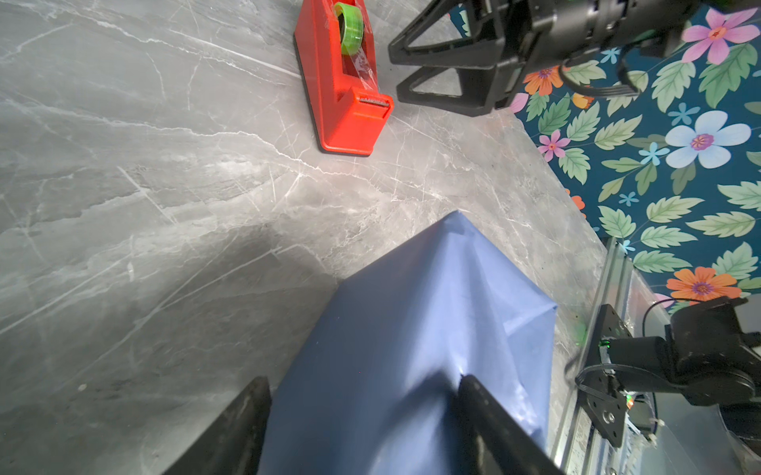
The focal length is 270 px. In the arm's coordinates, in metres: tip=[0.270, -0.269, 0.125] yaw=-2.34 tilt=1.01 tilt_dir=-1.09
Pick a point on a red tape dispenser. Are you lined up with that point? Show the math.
Red tape dispenser: pixel (352, 109)
Where the gripper would land if lowered straight down: (363, 393)
Offset right in the picture: about 0.017 m (as if seen from straight overhead; perspective puts the point's pixel left of the landing spot)
Offset up in the picture: about 0.204 m
Picture right, in the arm's axes = (cos(yaw), sin(yaw)) = (cos(-2.34), sin(-2.34)) = (-0.696, -0.718)
Picture up, in the arm's axes = (-sin(yaw), cos(yaw)) = (0.718, -0.696)
Move = offset right * picture right + offset up * picture up = 0.017 * (-0.696, -0.718) + 0.204 * (0.718, -0.696) = (0.135, -0.154) m
New position = tip + move = (0.270, -0.269) + (0.135, -0.154) = (0.405, -0.423) m
Distance to move = sqrt(0.135^2 + (-0.154)^2) = 0.205 m
Lined up (within 0.02 m)? 0.205 >= 0.02, so no
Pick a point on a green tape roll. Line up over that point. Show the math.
Green tape roll: pixel (352, 37)
Where the gripper would land if lowered straight down: (363, 393)
Offset right in the picture: about 0.009 m (as if seen from straight overhead; perspective puts the point's pixel left of the landing spot)
Offset up in the picture: about 0.278 m
Picture right, in the arm's axes = (cos(yaw), sin(yaw)) = (cos(-2.34), sin(-2.34)) = (-0.696, -0.718)
Picture up, in the arm's axes = (-sin(yaw), cos(yaw)) = (0.718, -0.696)
Move = offset right * picture right + offset up * picture up = 0.009 * (-0.696, -0.718) + 0.278 * (0.718, -0.696) = (0.193, -0.200) m
New position = tip + move = (0.270, -0.269) + (0.193, -0.200) = (0.463, -0.469) m
Distance to move = sqrt(0.193^2 + (-0.200)^2) = 0.278 m
Lined up before moving (within 0.02 m)? 0.278 >= 0.02, so no
